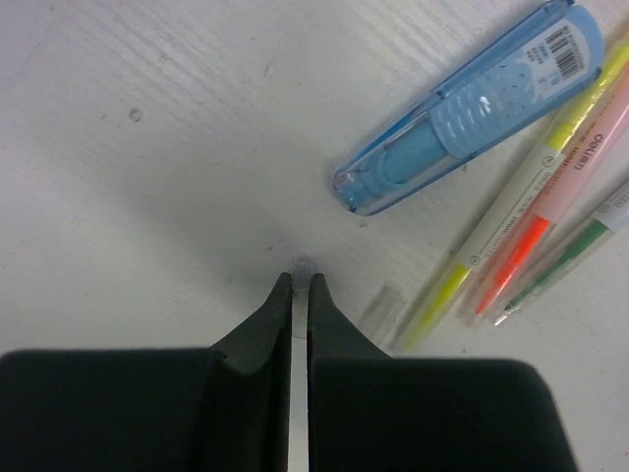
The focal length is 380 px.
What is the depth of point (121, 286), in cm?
15.5
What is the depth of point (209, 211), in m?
0.140
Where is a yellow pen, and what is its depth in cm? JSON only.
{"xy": [544, 159], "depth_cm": 12.3}
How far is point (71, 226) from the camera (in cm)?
14.4
